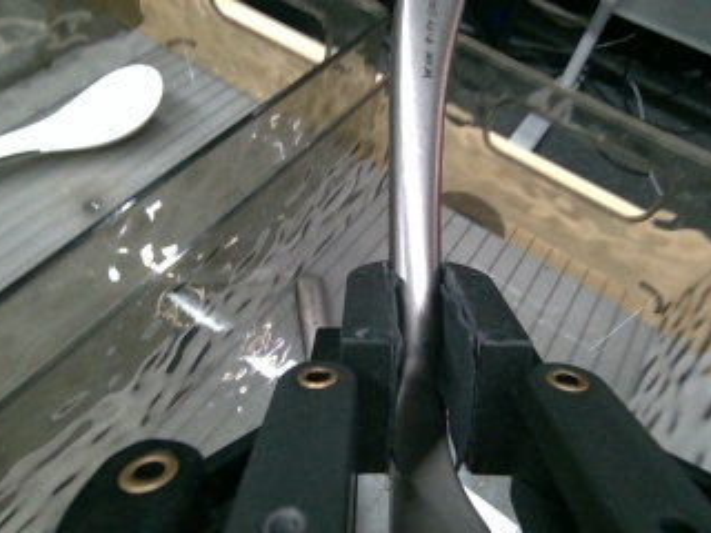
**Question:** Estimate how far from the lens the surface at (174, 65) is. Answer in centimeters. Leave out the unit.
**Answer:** 29.4

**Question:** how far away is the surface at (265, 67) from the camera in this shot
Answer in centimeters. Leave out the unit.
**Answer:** 27.5

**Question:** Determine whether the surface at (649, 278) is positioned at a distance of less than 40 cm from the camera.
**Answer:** yep

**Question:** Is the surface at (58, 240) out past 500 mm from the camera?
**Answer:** nope

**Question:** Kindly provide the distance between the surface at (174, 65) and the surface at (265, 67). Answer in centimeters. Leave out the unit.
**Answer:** 6.3

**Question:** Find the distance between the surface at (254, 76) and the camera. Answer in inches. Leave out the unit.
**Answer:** 11.1

